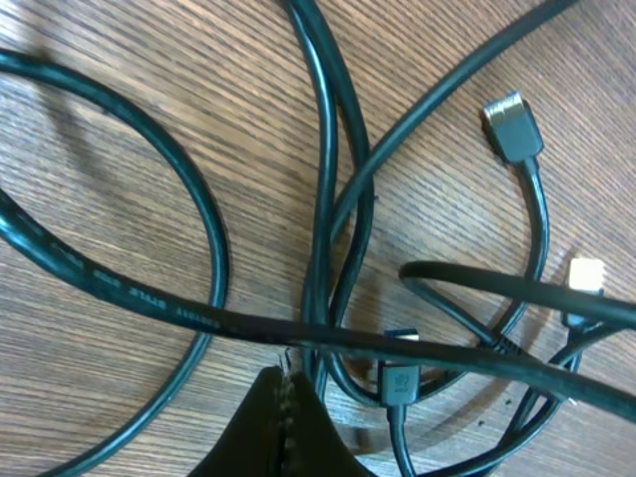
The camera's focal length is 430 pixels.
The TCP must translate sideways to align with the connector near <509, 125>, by 8.0 centimeters right.
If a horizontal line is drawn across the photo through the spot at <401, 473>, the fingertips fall above it.
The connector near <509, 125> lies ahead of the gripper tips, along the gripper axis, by 8.5 centimeters.
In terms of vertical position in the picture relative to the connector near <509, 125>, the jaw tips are further down.
